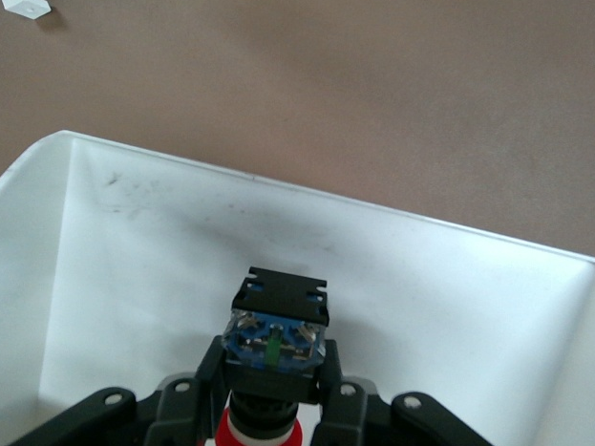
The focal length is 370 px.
Locate a red button and estimate the distance from the camera (cm). Don't guess: give 'None' if it isn't shown.
(274, 337), 13.6 centimetres
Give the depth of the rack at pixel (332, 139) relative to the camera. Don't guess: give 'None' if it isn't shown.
None
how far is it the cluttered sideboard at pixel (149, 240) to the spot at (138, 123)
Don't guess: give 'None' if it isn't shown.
None
